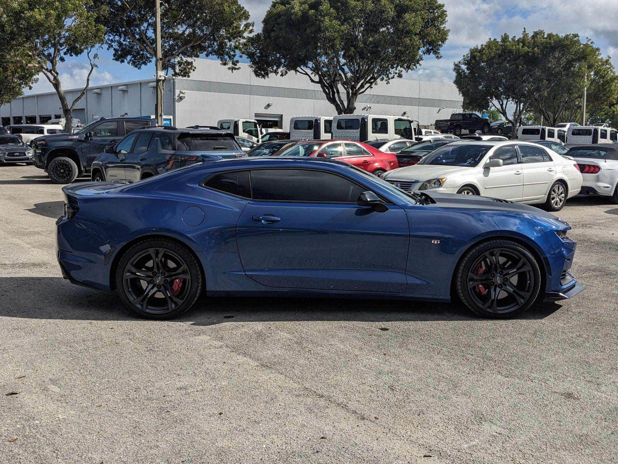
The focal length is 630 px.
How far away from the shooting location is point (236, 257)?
5469mm

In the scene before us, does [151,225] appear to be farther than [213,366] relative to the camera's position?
Yes

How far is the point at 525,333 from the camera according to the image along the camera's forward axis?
17.3 ft

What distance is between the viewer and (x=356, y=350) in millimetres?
4797

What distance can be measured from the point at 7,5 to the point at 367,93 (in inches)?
1539

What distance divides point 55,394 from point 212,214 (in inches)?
82.8

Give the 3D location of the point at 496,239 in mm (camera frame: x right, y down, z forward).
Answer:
(1667, 64, 5609)

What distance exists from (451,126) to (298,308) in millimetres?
45554

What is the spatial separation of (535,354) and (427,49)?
33334 millimetres

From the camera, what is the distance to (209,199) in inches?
220

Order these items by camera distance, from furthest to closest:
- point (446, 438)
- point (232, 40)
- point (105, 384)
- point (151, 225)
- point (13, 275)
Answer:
point (232, 40)
point (13, 275)
point (151, 225)
point (105, 384)
point (446, 438)

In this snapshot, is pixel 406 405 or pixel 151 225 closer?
pixel 406 405

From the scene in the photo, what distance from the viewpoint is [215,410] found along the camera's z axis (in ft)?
12.2

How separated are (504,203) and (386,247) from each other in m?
1.55

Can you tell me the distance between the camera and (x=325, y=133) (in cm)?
2803

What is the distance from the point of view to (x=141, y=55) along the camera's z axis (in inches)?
1334

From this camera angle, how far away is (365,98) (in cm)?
6256

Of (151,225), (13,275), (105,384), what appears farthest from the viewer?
(13,275)

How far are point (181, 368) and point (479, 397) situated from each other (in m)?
2.00

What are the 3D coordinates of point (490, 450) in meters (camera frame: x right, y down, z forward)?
(0.95, 1.14, 3.29)

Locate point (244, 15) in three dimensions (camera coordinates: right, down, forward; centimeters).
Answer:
(-341, -1147, 3344)

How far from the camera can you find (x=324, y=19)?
31.8 metres

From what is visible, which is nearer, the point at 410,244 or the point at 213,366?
the point at 213,366
